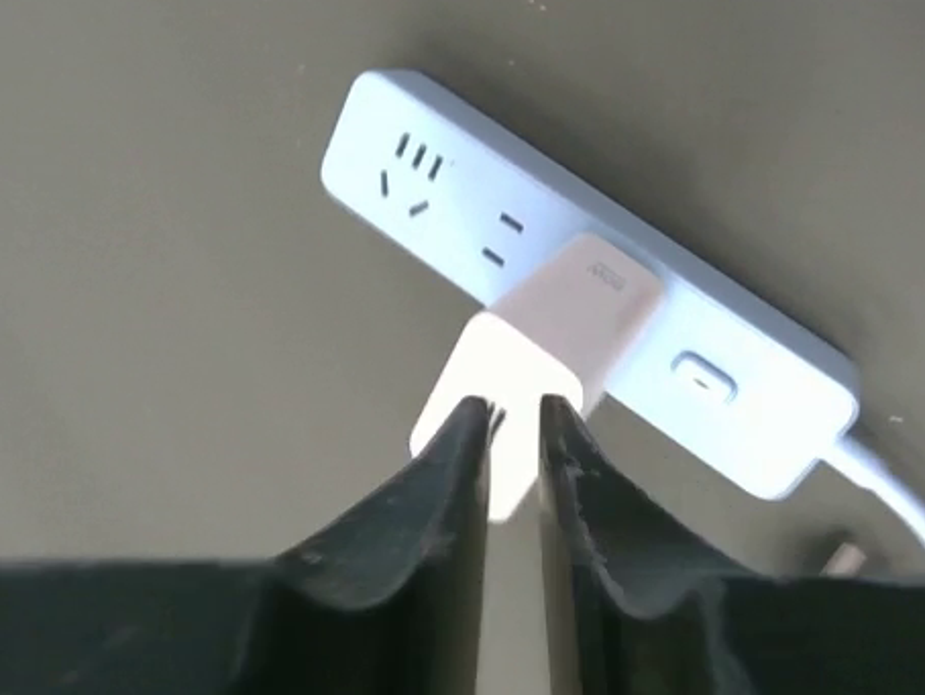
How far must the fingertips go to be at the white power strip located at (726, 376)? 0.095 m
